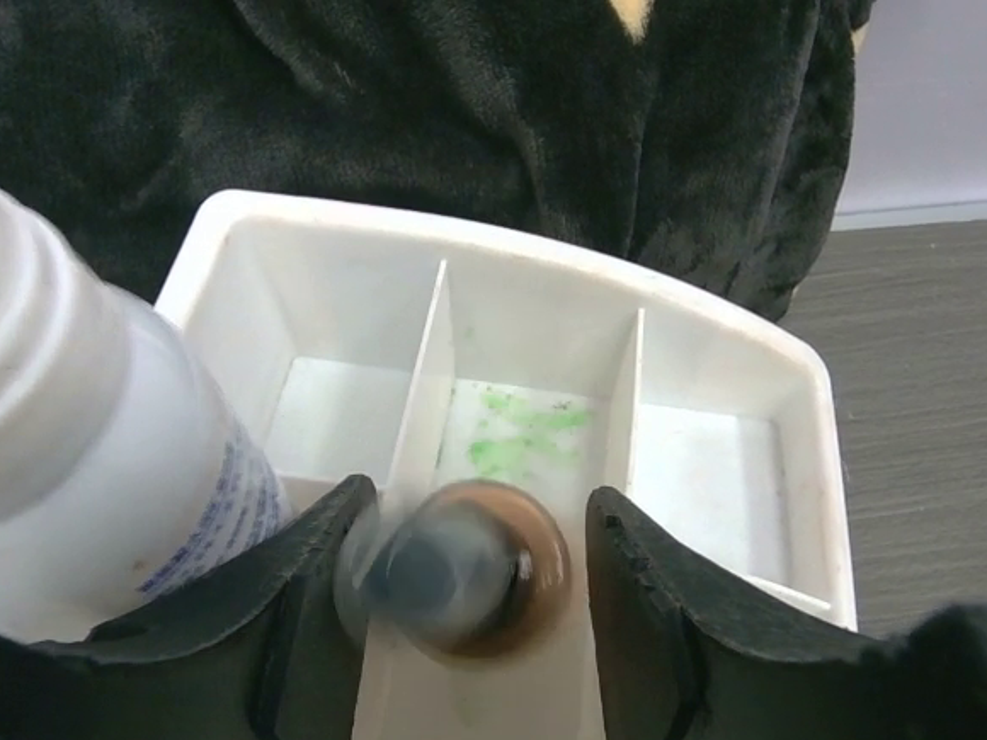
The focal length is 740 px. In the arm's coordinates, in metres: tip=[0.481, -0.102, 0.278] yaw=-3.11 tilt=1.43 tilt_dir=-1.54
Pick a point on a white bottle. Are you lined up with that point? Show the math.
White bottle: at (19, 468)
Where the gripper would land, going straight down: (483, 718)
Offset right in the image ≈ -0.038 m
Offset up in the image ≈ -0.035 m (measured in the arm's xy plane; from this camera angle, the point appears above the landing spot)
Image right, in the arm's axes = (cos(yaw), sin(yaw)) = (cos(-3.11), sin(-3.11)) = (-1.000, -0.032)
Image up, in the arm's axes = (-sin(yaw), cos(yaw)) = (0.032, -1.000)
Move = offset right × image right + offset up × image up = -0.038 × (-1.000, -0.032) + (-0.035) × (0.032, -1.000) = (0.037, 0.036) m
Target = tip + move = (0.481, -0.102) + (0.037, 0.036) = (0.518, -0.066) m
Length of the move = √(0.037² + 0.036²) = 0.052 m
Lined up (within 0.02 m)? 0.052 ≥ 0.02, so no
